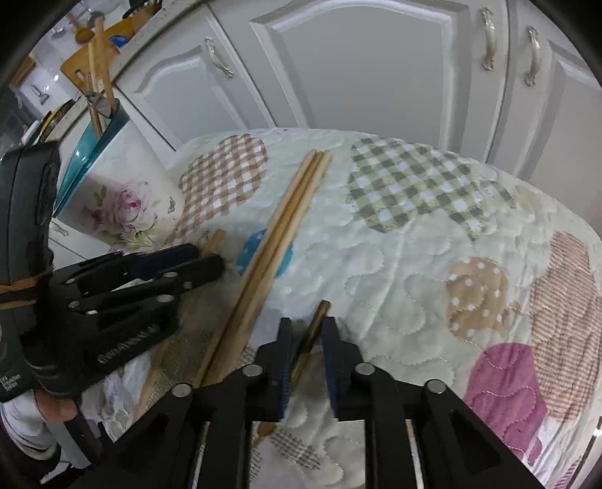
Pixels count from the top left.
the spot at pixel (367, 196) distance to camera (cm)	14.7
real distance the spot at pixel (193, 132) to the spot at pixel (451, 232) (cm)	69.6
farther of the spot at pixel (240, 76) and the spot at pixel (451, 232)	spot at pixel (240, 76)
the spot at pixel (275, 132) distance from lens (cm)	21.1
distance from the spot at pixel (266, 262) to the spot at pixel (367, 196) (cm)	8.0
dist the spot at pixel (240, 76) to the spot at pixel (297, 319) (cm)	46.0
